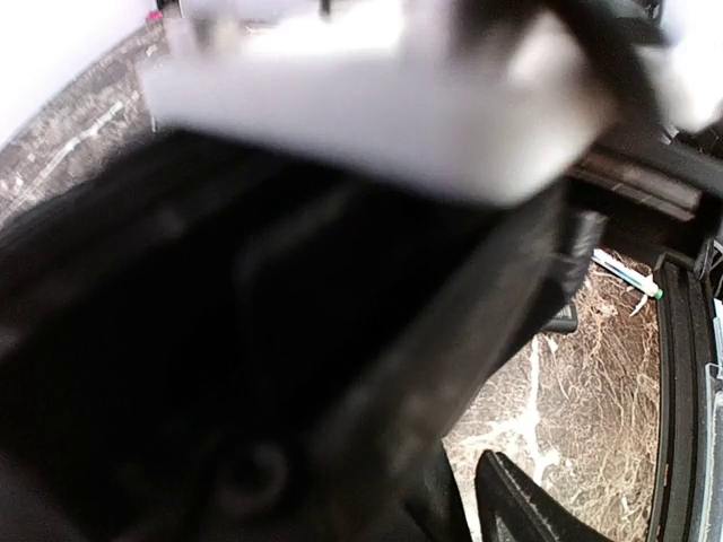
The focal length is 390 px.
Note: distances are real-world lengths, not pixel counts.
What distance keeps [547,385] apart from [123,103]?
1.553ft

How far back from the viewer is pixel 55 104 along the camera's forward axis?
357 millimetres

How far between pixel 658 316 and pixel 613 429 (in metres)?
0.111

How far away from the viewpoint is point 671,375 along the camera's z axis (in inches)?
8.63

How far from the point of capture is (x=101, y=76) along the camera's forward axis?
38.5 cm

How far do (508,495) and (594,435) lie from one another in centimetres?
18.9

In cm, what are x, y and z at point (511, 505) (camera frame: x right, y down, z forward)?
(3.3, 4.8, 6.5)

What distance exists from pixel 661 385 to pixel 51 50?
768mm

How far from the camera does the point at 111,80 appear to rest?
37.6cm

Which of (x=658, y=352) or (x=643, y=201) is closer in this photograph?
(x=643, y=201)

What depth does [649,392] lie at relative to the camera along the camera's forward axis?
0.213 meters

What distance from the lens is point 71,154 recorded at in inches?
12.06

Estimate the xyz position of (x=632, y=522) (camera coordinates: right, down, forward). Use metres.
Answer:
(0.181, 0.161, 0.167)

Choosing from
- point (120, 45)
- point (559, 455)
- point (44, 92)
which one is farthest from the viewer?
point (120, 45)

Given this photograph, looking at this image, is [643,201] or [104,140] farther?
[104,140]

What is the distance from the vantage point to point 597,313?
0.245 meters

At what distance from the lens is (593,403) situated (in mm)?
210

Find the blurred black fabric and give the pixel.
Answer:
(225, 339)
